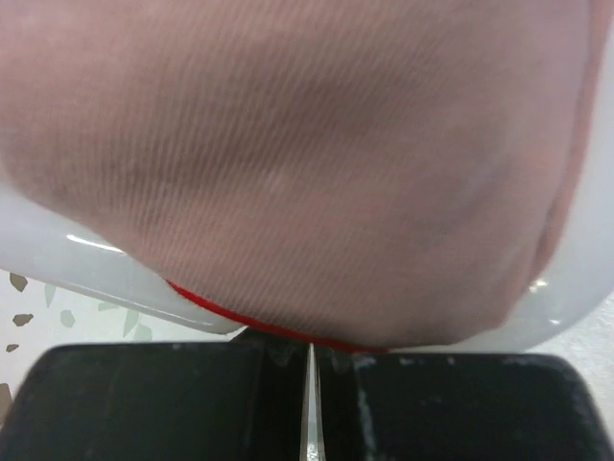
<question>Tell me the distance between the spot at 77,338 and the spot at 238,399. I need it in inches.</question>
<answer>About 7.3in, straight-line.</answer>
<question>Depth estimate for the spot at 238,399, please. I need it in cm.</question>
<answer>3.2cm from the camera.</answer>
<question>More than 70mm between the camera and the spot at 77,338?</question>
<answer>yep</answer>
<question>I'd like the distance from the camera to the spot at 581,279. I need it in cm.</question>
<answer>That's 12.9cm.</answer>
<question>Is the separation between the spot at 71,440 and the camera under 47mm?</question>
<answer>yep</answer>
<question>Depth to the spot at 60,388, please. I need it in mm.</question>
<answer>That's 32mm.</answer>
